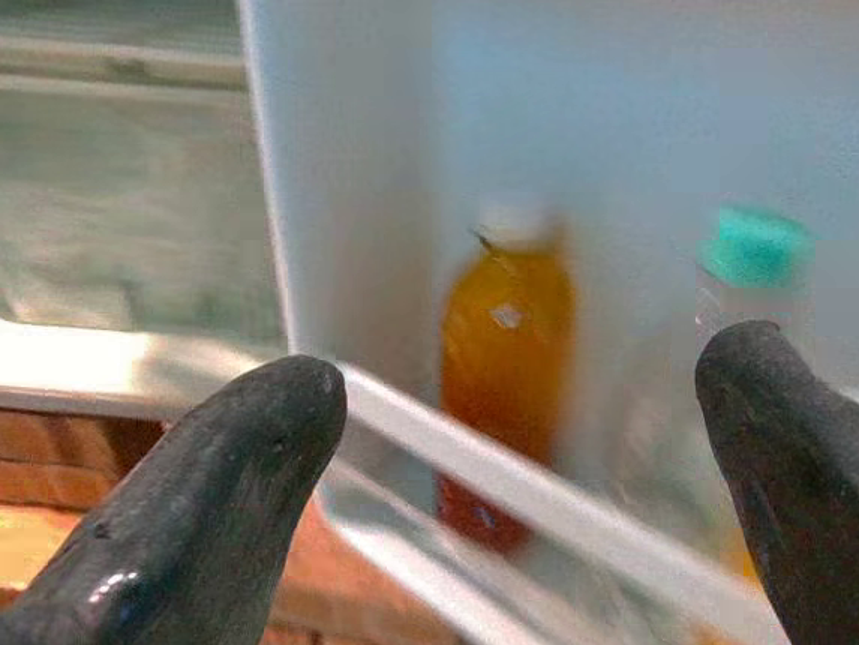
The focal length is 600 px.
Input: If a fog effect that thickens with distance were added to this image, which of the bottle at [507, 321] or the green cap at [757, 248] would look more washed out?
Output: the bottle
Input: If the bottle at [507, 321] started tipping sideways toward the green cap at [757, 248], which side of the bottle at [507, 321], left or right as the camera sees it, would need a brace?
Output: right
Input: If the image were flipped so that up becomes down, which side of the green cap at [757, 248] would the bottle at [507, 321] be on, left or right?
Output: left
